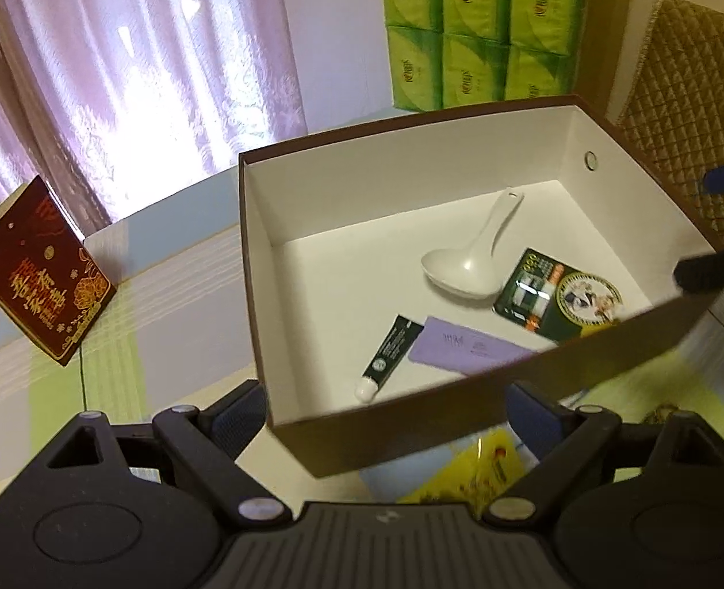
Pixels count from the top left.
- the table at pixel (x=166, y=330) depth from viewpoint (centimetres): 39
- camera proximity the yellow packet at pixel (x=477, y=471) vs the point at (x=546, y=451): point at (x=546, y=451)
- camera-to-point at (x=630, y=237) distance (centimetres): 36
- the point at (x=478, y=145) camera distance (centimetres): 40
- distance between the yellow packet at pixel (x=477, y=471) and the point at (x=428, y=43) (centimetres): 50
- further back: the point at (x=428, y=43) or the point at (x=308, y=369): point at (x=428, y=43)
